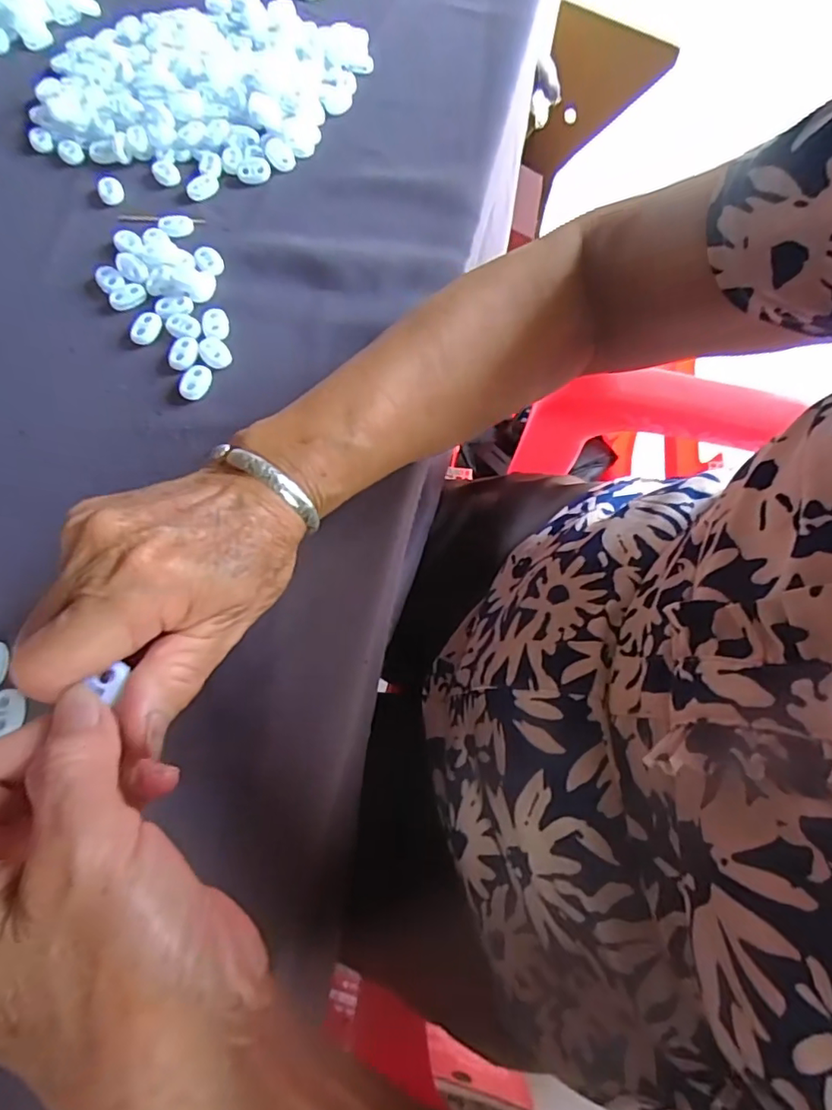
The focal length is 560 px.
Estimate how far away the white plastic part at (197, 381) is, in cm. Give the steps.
Edge pixels: (195, 365), (195, 401)
Physical span ≈ 2.1 cm
Span in the image = 401 − 365 = 36 px
Depth = focal length × physical span ÷ span in the image = 560 × 2.1 ÷ 36 = 32.7 cm
